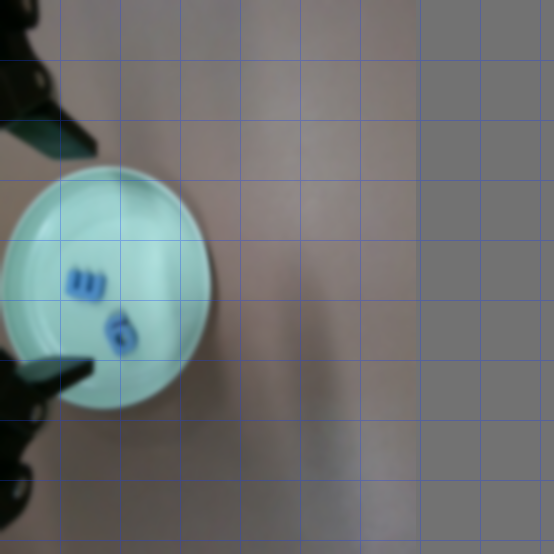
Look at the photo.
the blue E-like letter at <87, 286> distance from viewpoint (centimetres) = 29.9
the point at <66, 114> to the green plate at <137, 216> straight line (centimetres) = 16.9
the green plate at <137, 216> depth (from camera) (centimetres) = 29.4
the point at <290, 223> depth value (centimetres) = 26.1
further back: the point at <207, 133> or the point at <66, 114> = point at <207, 133>
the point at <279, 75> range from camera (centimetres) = 26.7
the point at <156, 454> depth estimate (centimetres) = 28.7
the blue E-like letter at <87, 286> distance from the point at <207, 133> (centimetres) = 16.9
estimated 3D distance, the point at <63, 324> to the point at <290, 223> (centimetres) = 22.0
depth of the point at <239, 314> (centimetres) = 27.0
